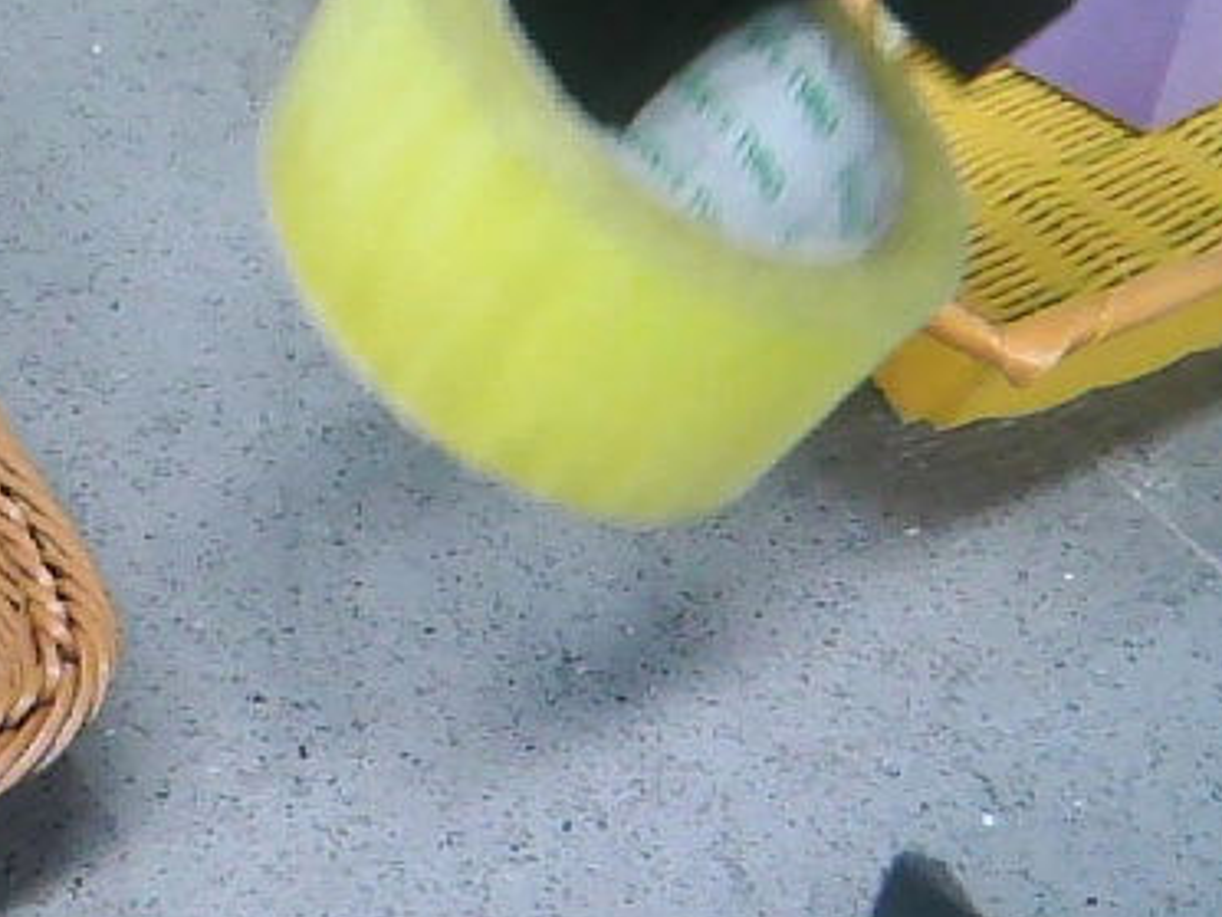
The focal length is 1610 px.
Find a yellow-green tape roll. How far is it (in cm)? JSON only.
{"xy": [622, 363], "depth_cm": 23.8}
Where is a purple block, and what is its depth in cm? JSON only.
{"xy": [1164, 41], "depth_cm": 48.6}
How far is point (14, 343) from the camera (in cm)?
44.0
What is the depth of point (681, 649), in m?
0.389
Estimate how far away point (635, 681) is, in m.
0.382
